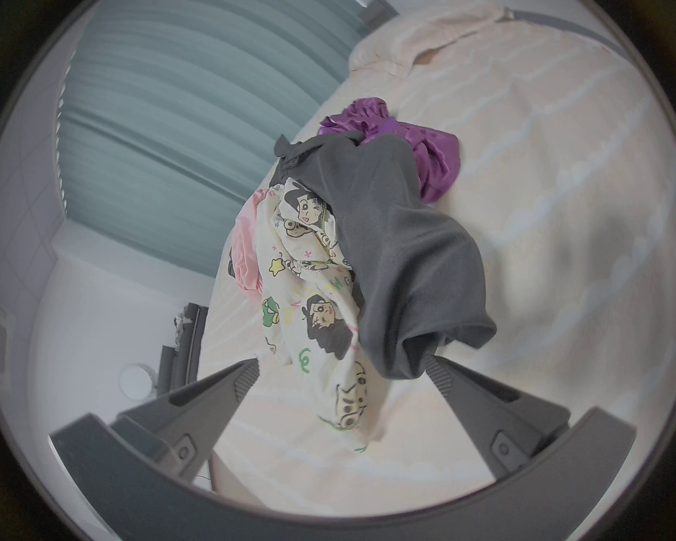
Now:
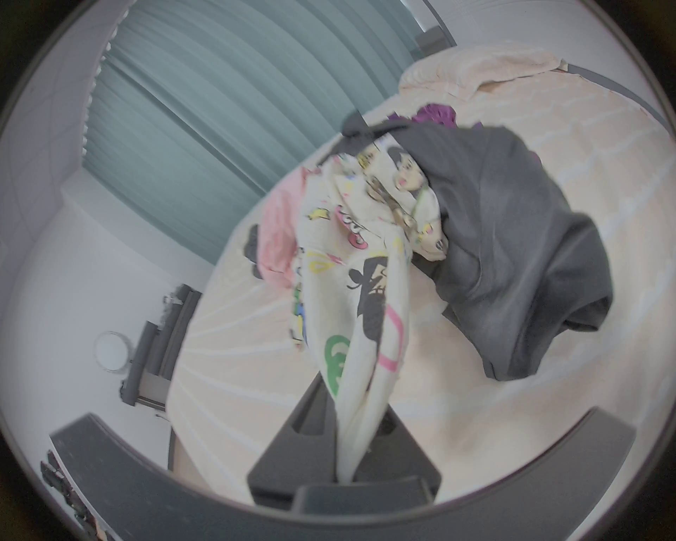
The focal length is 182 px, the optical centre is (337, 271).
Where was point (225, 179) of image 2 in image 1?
[209, 197]
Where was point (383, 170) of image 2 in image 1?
[289, 213]
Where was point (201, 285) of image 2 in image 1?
[207, 301]
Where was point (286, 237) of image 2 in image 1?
[250, 261]
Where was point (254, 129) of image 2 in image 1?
[225, 144]
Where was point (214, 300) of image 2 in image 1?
[217, 316]
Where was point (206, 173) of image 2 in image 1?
[190, 195]
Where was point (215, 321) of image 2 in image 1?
[220, 335]
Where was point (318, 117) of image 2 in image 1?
[283, 120]
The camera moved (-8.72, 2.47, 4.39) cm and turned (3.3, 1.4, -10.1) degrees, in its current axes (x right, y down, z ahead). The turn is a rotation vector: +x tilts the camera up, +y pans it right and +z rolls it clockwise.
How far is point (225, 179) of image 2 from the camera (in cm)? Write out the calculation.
Same point in image 1: (209, 197)
Lens distortion: too large to triangulate
Depth by eye ≈ 141.6 cm
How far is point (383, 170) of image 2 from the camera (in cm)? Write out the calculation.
Same point in image 1: (289, 213)
Lens distortion: too large to triangulate
Depth by eye ≈ 14.8 cm
